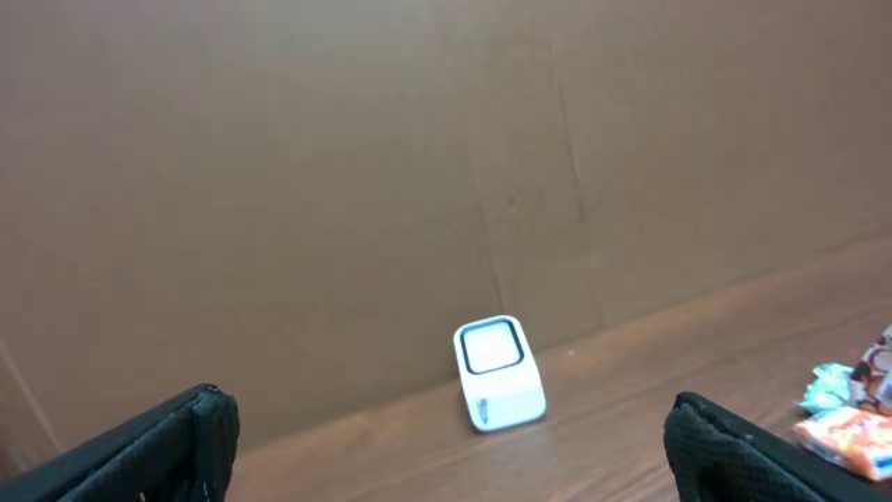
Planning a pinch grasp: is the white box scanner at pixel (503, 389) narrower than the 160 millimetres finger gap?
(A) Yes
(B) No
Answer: (A)
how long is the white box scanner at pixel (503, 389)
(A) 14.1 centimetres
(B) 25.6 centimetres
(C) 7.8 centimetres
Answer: (A)
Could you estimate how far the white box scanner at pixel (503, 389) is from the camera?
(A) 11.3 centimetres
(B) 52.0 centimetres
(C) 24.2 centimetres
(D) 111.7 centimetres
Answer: (B)
